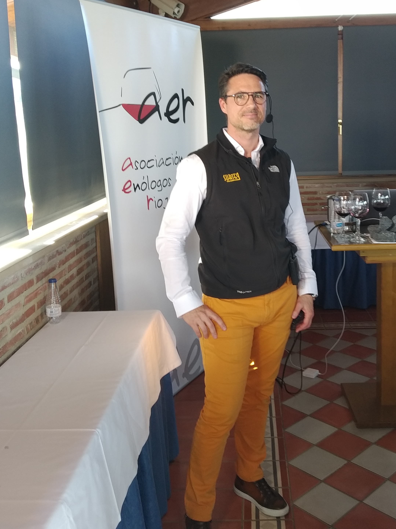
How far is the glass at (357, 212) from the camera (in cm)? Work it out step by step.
Endpoints: (359, 192), (359, 242)
True span ≈ 24.2 cm
Span in the image = 242 − 192 = 50 px
Focal length ≈ 550 px
Depth = focal length × true span / span in the image = 550 × 24.2 / 50 = 266.2 cm
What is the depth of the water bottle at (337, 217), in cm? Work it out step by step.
Endpoints: (337, 196), (337, 233)
True span ≈ 19.3 cm
Span in the image = 233 − 196 = 37 px
Depth = focal length × true span / span in the image = 550 × 19.3 / 37 = 286.9 cm
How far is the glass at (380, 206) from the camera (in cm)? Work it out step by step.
Endpoints: (381, 189), (380, 225)
True span ≈ 19.1 cm
Span in the image = √((381 − 380)² + (225 − 189)²) = 36 px
Depth = focal length × true span / span in the image = 550 × 19.1 / 36 = 291.8 cm
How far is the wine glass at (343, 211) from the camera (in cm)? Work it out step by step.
Endpoints: (344, 191), (343, 230)
True span ≈ 19.4 cm
Span in the image = √((344 − 343)² + (230 − 191)²) = 39 px
Depth = focal length × true span / span in the image = 550 × 19.4 / 39 = 273.6 cm
